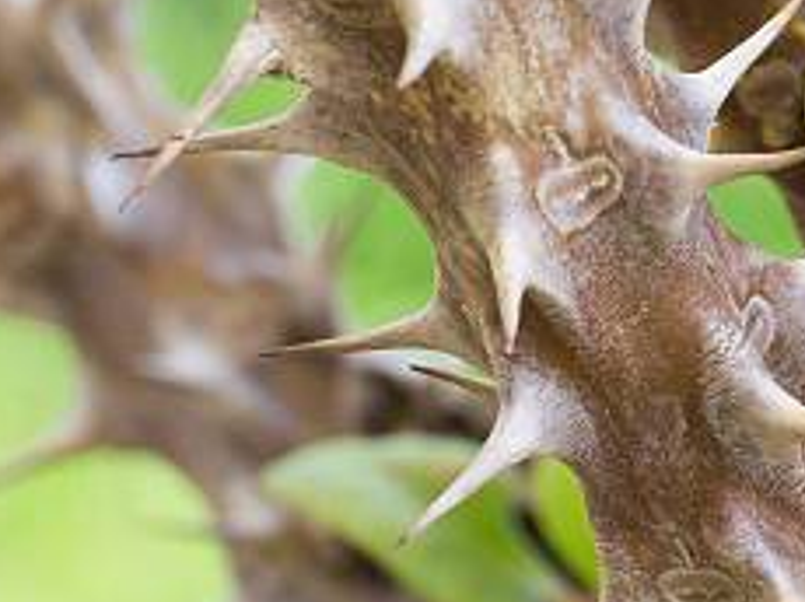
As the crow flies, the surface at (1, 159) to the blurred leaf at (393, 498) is 7.8 centimeters.
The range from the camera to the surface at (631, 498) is 29.3 centimeters.
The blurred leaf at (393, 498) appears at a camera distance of 38.8 centimeters.
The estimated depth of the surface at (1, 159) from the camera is 44.1 centimeters.
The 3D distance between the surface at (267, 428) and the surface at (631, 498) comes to 15.0 centimeters.
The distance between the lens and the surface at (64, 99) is 44.2 centimeters.
